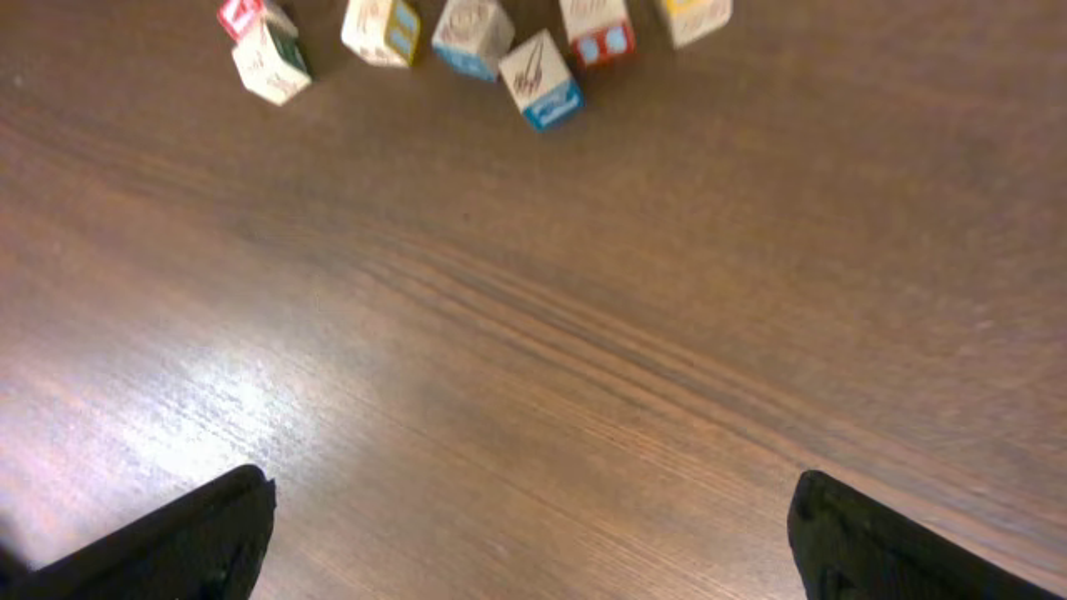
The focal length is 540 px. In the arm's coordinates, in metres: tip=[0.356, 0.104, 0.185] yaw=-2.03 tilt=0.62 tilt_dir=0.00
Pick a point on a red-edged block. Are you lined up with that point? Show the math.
Red-edged block: at (609, 42)
Going straight down, the gripper lands at: (641, 411)
Offset right in the image ≈ -0.010 m
Offset up in the image ≈ 0.185 m
Image right, in the arm's axes = (cos(yaw), sin(yaw)) = (cos(-2.03), sin(-2.03)) = (-0.443, -0.896)
Image up, in the arm's axes = (-sin(yaw), cos(yaw)) = (0.896, -0.443)
Move = offset right × image right + offset up × image up = -0.010 × (-0.443, -0.896) + 0.185 × (0.896, -0.443) = (0.170, -0.073) m
Goal = tip + move = (0.356, 0.104) + (0.170, -0.073) = (0.526, 0.031) m
Length of the move = √(0.170² + (-0.073)²) = 0.185 m
Lined up (within 0.02 m)? 0.185 ≥ 0.02, so no
